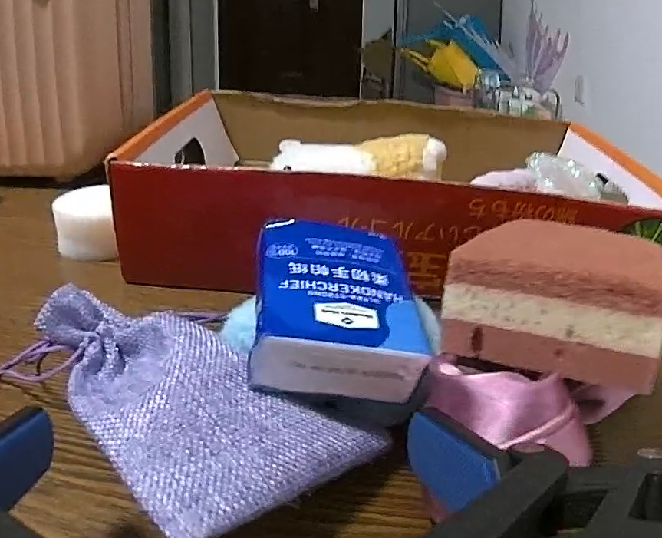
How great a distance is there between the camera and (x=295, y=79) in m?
4.631

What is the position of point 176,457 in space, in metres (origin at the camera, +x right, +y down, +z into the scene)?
(-0.041, 0.052, 0.146)

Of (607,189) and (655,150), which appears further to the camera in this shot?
(655,150)

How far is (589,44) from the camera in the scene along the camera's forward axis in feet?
5.129

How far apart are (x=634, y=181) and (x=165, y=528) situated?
14.22 inches

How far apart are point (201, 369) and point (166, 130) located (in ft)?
0.734

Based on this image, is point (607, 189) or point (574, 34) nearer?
point (607, 189)

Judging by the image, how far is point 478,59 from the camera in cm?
235.4

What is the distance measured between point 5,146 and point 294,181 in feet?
0.991

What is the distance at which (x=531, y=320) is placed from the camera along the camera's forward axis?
6.27 inches

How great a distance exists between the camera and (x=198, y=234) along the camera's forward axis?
11.20 inches

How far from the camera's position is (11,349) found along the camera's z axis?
237 mm

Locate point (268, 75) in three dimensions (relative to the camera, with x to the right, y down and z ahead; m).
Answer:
(-0.494, -1.631, 4.617)

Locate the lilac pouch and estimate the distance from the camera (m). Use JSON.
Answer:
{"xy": [202, 430], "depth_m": 0.156}

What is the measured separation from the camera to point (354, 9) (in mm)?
4336

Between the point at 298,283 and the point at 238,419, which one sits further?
the point at 298,283

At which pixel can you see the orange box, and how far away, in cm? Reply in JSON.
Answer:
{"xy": [188, 230], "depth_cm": 28.4}

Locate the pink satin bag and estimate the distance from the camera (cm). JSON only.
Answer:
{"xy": [517, 407], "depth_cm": 14.9}

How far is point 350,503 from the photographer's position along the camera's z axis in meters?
0.181

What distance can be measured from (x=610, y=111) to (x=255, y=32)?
11.991 ft
